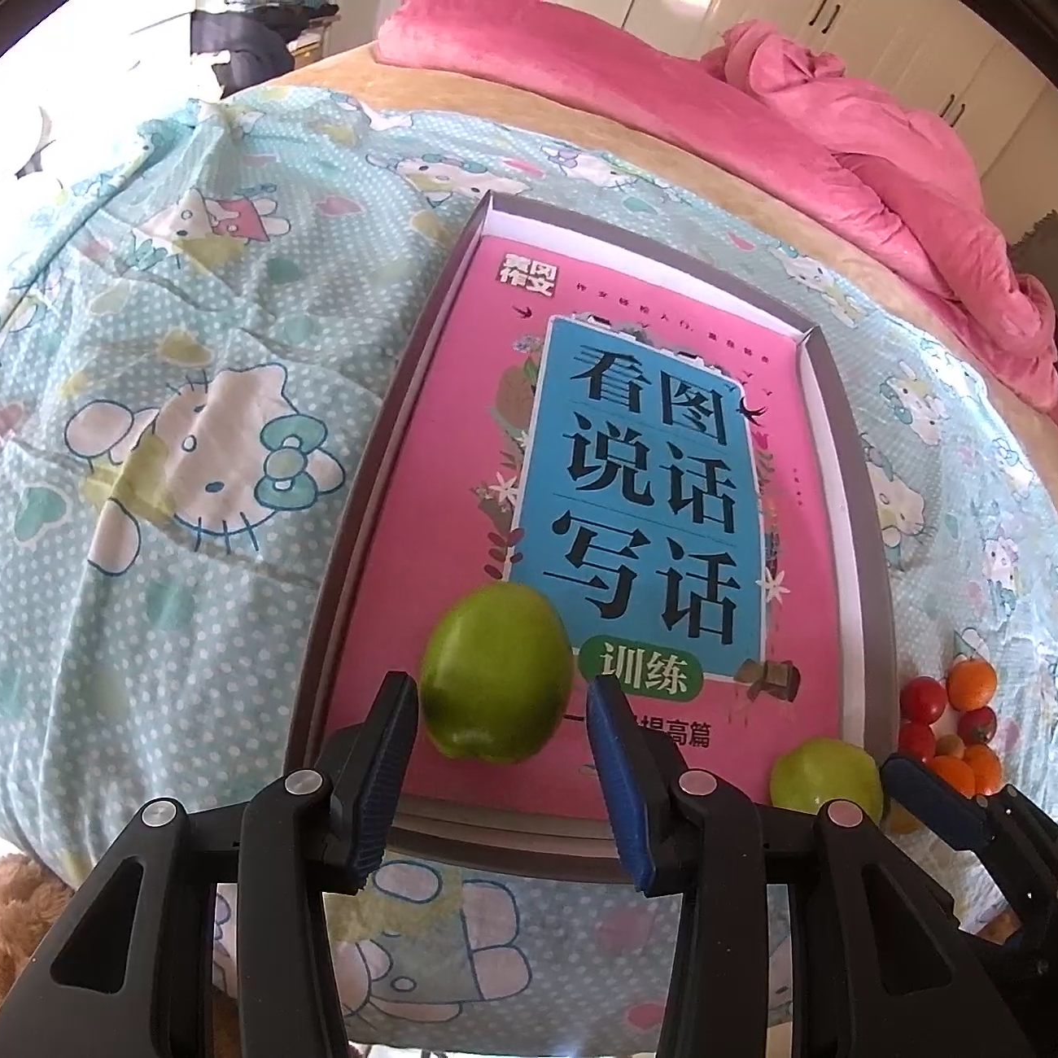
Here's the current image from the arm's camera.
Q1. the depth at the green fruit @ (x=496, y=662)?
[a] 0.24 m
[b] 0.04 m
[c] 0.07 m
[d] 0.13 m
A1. [d]

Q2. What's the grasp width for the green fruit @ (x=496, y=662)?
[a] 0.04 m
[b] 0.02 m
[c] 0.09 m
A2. [a]

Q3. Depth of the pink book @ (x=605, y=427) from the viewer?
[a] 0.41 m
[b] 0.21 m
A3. [b]

